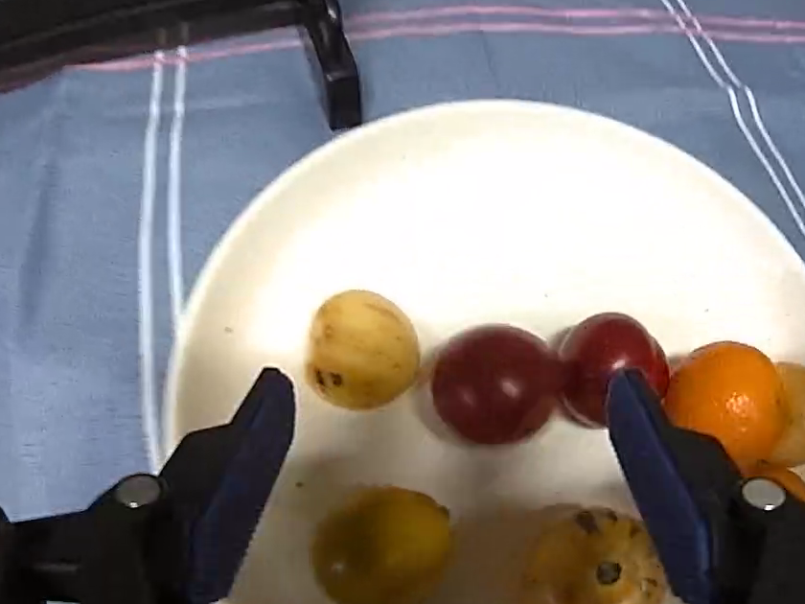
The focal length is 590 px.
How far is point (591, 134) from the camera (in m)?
0.25
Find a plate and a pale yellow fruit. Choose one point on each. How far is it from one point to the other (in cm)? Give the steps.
Plate: at (506, 193), depth ~ 24.6 cm
Pale yellow fruit: at (361, 347), depth ~ 18.0 cm
Difference across the image ~ 7.3 cm
Depth difference = 24.6 - 18.0 = 6.6 cm
Distance = sqrt(difference across the image**2 + depth difference**2) = sqrt(7.3**2 + 6.6**2) = 9.8 cm
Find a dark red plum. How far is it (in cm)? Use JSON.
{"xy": [494, 394], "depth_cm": 16.7}
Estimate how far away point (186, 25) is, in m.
0.30
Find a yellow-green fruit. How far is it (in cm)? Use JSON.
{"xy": [383, 549], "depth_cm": 13.9}
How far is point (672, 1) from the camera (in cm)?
35.1
